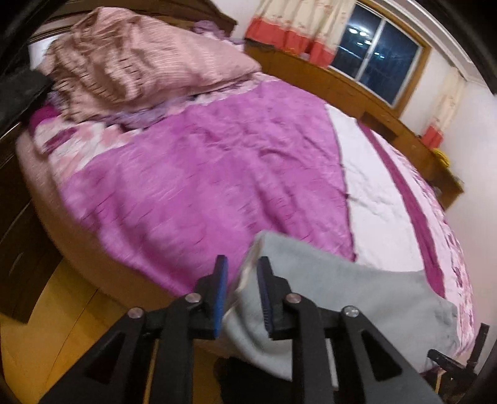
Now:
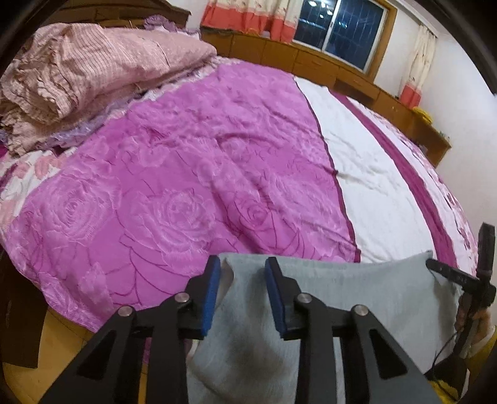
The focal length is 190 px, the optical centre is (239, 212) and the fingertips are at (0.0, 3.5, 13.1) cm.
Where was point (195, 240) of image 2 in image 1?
[242, 220]
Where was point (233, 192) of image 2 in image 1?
[272, 193]
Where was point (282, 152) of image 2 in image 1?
[308, 172]
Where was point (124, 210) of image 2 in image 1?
[190, 188]
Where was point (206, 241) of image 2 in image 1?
[250, 222]
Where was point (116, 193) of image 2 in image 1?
[183, 175]
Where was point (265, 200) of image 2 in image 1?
[293, 204]
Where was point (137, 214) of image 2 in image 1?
[200, 193]
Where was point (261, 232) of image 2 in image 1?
[289, 224]
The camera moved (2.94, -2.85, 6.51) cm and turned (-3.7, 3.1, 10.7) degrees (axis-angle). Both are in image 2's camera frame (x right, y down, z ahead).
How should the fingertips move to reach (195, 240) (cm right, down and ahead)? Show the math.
In image 1: (242, 220)
Lens distortion: small
Without the rotation = (242, 220) rotated by (3.7, -3.1, -10.7) degrees = (232, 208)
Shift in x = 232 − 195 = 37 px
Pixels from centre = 232 − 239 = -7 px
Depth = (focal length × move right − pixels from centre × move ahead) / shift = (190 × 2.94 − (-7) × 6.51) / 37 = (558.6 − (-45.57)) / 37 = 604.17 / 37 = 16.3 cm
Right of the camera = (x − centre x) × depth / focal length = (195 − 239) × 16.3 / 190 = -3.8 cm
Down from the camera = (y − centre y) × depth / focal length = (240 − 212) × 16.3 / 190 = 2.4 cm
From the fingertips = (right, down, depth) − fingertips = (-3.8, 2.4, 16.3) − (0.0, 3.5, 13.1) = (-3.8, -1.1, 3.2) cm
Between the fingers? no
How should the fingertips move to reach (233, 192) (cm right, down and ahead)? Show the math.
In image 1: (272, 193)
Lens distortion: small
Without the rotation = (272, 193) rotated by (3.7, -3.1, -10.7) degrees = (257, 176)
Shift in x = 257 − 233 = 24 px
Pixels from centre = 257 − 239 = 18 px
Depth = (focal length × move right − pixels from centre × move ahead) / shift = (190 × 2.94 − 18 × 6.51) / 24 = (558.6 − 117.18) / 24 = 441.42 / 24 = 18.4 cm
Right of the camera = (x − centre x) × depth / focal length = (233 − 239) × 18.4 / 190 = -0.6 cm
Down from the camera = (y − centre y) × depth / focal length = (192 − 212) × 18.4 / 190 = -1.9 cm
From the fingertips = (right, down, depth) − fingertips = (-0.6, -1.9, 18.4) − (0.0, 3.5, 13.1) = (-0.6, -5.4, 5.3) cm
Between the fingers? no
